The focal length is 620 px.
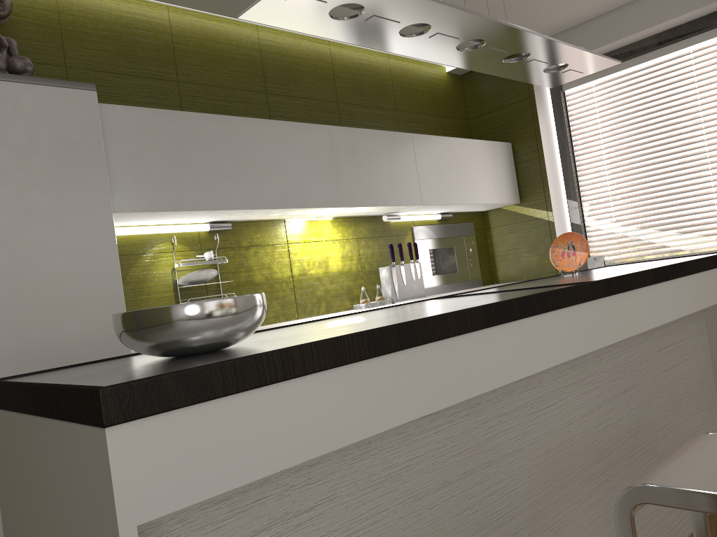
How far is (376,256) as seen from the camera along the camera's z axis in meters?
3.80

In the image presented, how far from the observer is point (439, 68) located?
4.46m

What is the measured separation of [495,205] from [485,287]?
569 mm

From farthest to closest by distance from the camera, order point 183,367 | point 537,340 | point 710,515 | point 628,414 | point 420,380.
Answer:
1. point 710,515
2. point 628,414
3. point 537,340
4. point 420,380
5. point 183,367

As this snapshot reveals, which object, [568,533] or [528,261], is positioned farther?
[528,261]

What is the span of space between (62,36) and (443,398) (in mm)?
2355

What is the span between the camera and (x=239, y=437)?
38.3 inches

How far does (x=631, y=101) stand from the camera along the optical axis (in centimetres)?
396

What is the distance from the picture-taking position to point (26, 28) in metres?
2.57

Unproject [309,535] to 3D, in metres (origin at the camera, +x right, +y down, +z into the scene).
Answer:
(-0.10, 0.55, 1.29)

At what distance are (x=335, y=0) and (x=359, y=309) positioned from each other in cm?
206

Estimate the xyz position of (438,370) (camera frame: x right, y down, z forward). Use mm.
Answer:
(169, 215, 1312)

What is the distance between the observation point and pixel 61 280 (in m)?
2.10

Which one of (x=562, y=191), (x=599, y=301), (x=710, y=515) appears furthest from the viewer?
(x=562, y=191)

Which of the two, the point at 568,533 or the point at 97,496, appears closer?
the point at 97,496

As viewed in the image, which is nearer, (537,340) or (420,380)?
(420,380)

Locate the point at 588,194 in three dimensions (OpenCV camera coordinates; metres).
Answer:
(1.56, -0.50, 4.22)

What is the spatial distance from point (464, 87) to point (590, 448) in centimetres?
321

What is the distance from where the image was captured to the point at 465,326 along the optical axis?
138cm

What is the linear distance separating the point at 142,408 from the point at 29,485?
44cm

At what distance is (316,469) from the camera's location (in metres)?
1.32

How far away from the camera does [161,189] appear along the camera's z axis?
2.53 metres

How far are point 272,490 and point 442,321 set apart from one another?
1.61 feet
